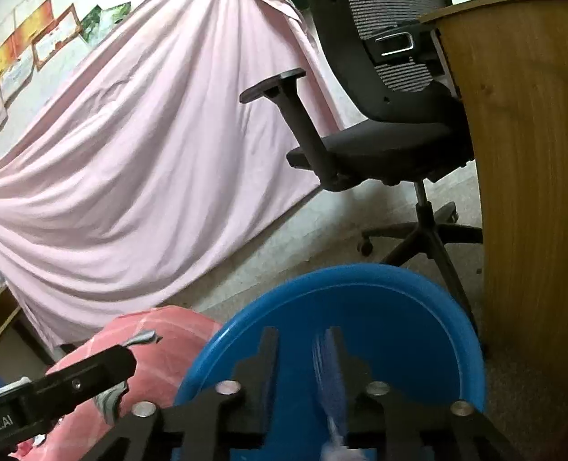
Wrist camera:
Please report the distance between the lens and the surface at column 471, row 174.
1154mm
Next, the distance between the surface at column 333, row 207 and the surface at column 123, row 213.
852mm
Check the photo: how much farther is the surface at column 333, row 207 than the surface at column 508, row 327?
703mm
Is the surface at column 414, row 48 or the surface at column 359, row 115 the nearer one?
the surface at column 414, row 48
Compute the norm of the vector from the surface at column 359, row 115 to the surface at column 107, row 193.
983mm
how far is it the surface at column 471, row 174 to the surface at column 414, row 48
1070mm
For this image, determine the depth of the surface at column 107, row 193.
902mm
